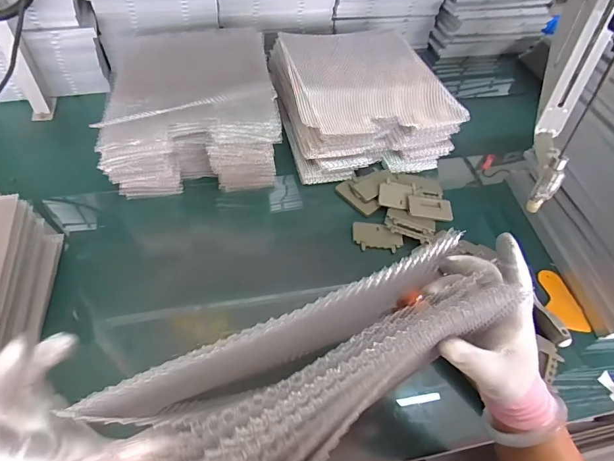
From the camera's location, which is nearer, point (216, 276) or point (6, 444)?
point (6, 444)

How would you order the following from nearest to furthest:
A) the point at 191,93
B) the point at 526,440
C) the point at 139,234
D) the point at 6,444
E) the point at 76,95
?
1. the point at 6,444
2. the point at 526,440
3. the point at 191,93
4. the point at 139,234
5. the point at 76,95

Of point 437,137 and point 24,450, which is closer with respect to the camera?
point 24,450

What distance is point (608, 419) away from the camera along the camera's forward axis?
80.1 cm

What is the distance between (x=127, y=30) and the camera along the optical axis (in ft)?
2.662

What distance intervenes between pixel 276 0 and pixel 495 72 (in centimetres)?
63.2

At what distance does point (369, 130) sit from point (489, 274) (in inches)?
14.32

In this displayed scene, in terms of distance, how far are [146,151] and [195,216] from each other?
7.97 inches

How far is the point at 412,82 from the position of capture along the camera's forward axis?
743 millimetres

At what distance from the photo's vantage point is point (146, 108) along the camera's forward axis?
23.61 inches

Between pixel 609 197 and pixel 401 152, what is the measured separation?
0.327m

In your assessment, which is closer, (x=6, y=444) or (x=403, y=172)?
(x=6, y=444)

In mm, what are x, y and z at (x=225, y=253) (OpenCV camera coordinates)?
(-164, 45, 767)

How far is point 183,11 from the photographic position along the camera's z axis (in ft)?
2.671

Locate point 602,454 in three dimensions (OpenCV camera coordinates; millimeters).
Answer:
(592, 450, 811)

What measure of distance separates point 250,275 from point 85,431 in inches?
19.75

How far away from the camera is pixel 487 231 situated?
84.4 centimetres

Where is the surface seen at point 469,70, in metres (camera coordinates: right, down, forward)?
(0.442, -0.438, 1.084)

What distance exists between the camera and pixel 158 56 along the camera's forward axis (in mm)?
682

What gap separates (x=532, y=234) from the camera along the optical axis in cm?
73.8

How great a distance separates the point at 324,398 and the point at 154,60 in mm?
654

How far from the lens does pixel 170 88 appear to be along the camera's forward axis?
0.638m

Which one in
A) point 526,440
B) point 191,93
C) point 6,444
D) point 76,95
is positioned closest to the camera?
point 6,444
